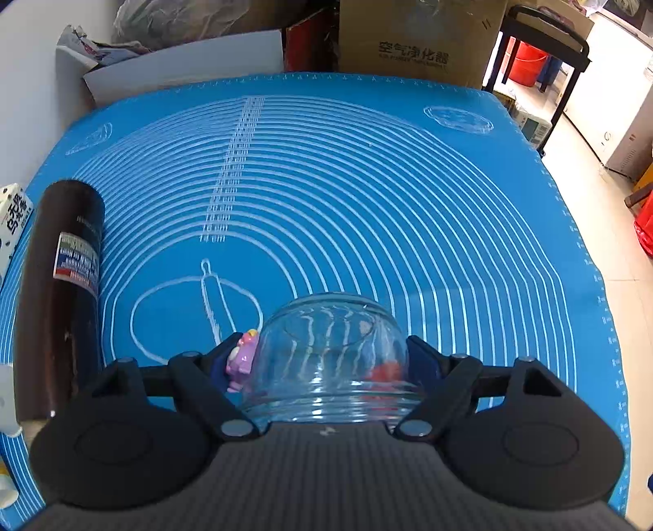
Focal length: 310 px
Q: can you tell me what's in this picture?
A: a black gripper is around an upside-down-looking clear jar on a blue mat with white curved lines, with a dark bottle on the left and boxes and a black stool behind.
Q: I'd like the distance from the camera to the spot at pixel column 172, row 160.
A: 268 mm
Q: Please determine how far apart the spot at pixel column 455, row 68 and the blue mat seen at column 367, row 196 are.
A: 338 mm
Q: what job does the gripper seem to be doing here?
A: it seems to be picking up or placing a see-through container on the work surface.
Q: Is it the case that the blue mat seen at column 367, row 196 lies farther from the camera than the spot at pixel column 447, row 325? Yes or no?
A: Yes
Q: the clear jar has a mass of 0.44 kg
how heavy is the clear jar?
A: 0.44 kg
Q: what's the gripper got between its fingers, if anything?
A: looks like a clear glass jar
